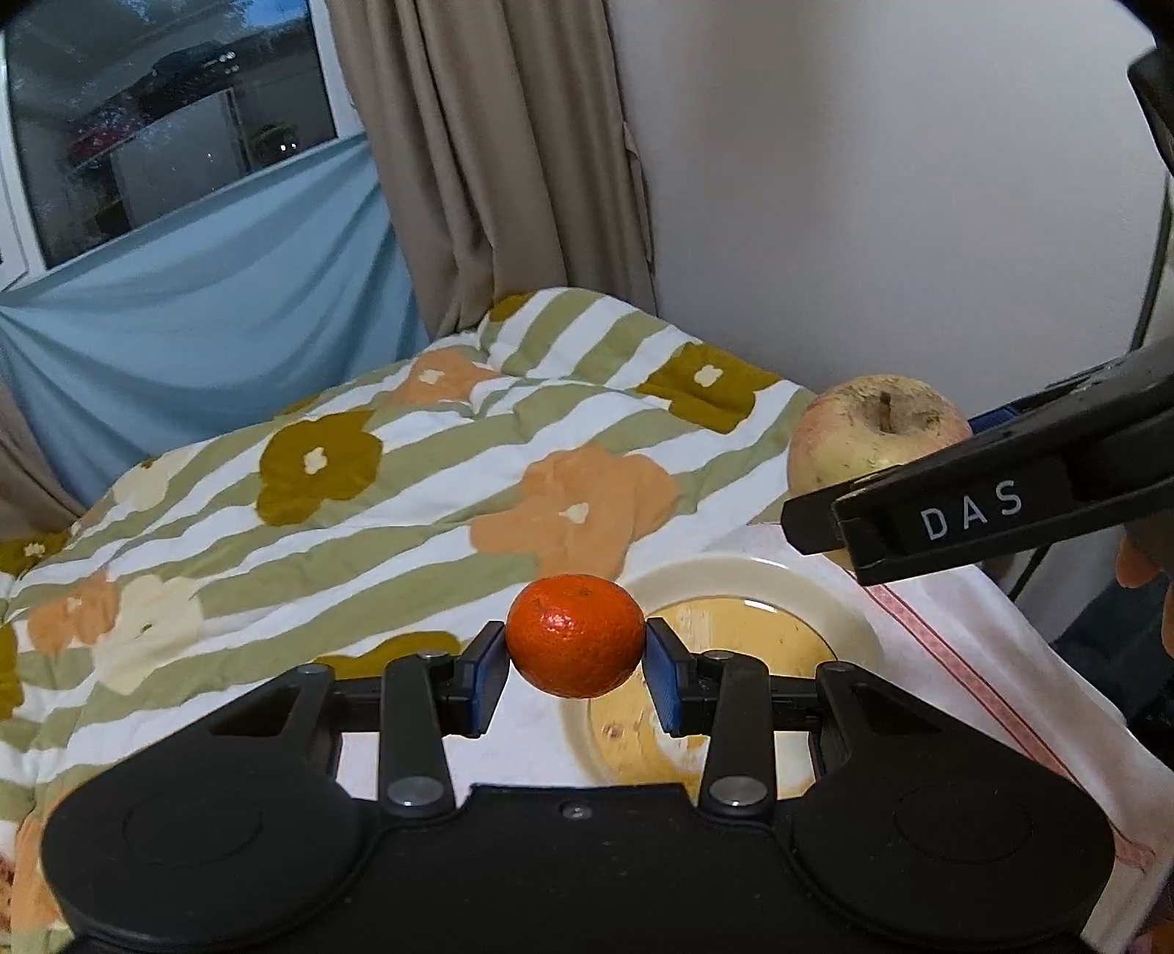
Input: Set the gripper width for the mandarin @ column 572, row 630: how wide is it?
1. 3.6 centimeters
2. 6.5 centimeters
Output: 1. 3.6 centimeters
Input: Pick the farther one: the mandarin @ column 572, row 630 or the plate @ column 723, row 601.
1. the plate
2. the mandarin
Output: 1. the plate
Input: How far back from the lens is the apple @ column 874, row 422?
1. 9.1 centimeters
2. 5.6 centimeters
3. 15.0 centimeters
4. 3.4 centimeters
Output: 3. 15.0 centimeters
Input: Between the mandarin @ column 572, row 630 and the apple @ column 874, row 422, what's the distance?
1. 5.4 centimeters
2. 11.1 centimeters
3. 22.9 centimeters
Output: 2. 11.1 centimeters
